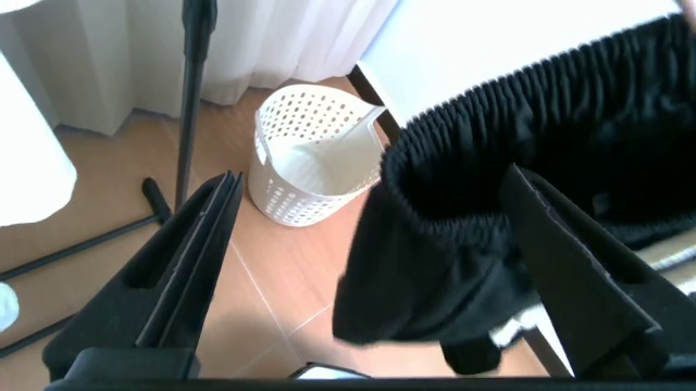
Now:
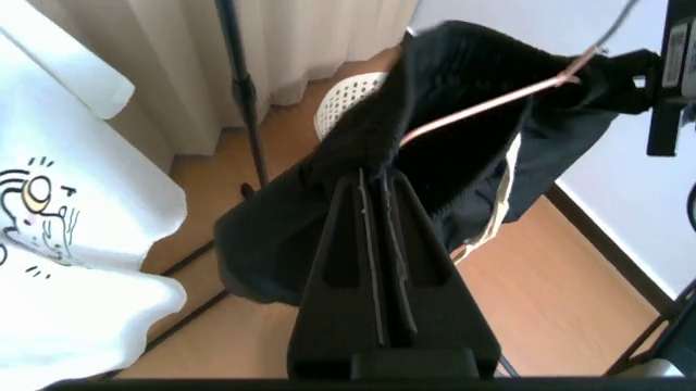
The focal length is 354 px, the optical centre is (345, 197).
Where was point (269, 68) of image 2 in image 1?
[210, 54]
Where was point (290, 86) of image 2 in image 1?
[229, 83]
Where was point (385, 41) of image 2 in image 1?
[335, 69]
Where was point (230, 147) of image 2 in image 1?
[138, 131]
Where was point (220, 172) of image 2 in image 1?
[119, 158]
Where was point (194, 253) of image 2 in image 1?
[56, 251]
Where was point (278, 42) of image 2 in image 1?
[230, 26]
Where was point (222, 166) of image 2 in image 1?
[124, 152]
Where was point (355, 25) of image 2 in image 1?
[311, 40]
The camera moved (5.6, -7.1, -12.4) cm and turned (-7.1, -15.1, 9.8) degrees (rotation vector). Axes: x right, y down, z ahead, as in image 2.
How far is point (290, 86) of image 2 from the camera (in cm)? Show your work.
Match in image 1: (229, 83)
Lens distortion: small
Corrected for the turn = (229, 83) rotated by (7.1, 15.1, -9.8) degrees = (302, 54)
Disparity in y = 54 - 86 = -32 px
Pixels from centre = 54 - 197 = -143 px
Depth = (focal length · move down - pixels from centre · move ahead) / disparity = (354 · (-7.1) - (-143) · (-12.4)) / (-32) = (-2513.4 - 1773.2) / (-32) = -4286.6 / (-32) = 134.0 cm
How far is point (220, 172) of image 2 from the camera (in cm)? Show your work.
Match in image 1: (119, 158)
Lens distortion: small
Corrected for the turn = (119, 158) rotated by (7.1, 15.1, -9.8) degrees = (225, 148)
Disparity in y = 148 - 172 = -24 px
Pixels from centre = 148 - 197 = -49 px
Depth = (focal length · move down - pixels from centre · move ahead) / disparity = (354 · (-7.1) - (-49) · (-12.4)) / (-24) = (-2513.4 - 607.6) / (-24) = -3121 / (-24) = 130.0 cm
